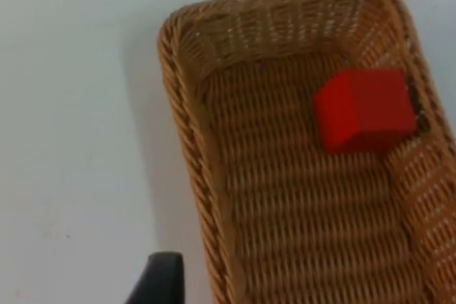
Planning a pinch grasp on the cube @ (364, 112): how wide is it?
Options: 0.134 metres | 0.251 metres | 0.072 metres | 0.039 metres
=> 0.072 metres
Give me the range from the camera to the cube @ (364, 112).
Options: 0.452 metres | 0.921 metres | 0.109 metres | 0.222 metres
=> 0.452 metres
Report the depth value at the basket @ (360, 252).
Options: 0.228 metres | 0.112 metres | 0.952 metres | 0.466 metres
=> 0.466 metres
